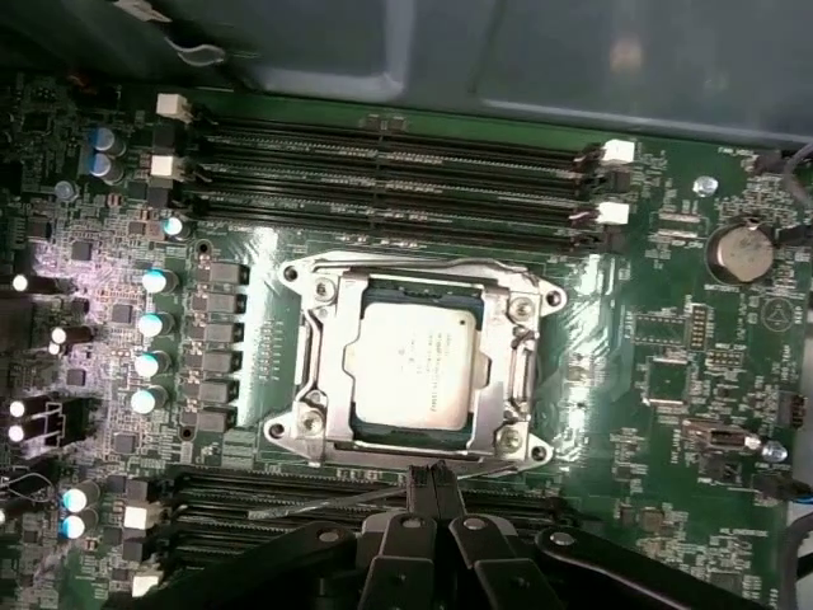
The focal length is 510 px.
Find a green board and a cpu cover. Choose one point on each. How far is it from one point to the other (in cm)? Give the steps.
Green board: pixel (659, 317), depth ≈ 18.2 cm
Cpu cover: pixel (333, 333), depth ≈ 17.4 cm
Offset across the image ≈ 11.8 cm
Depth offset = 18.2 - 17.4 = 0.8 cm
Total distance = √(offset across the image² + depth offset²) = √(11.8² + 0.8²) = 11.8 cm
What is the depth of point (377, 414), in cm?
17.3
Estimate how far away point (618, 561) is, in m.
0.097
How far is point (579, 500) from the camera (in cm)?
18.3
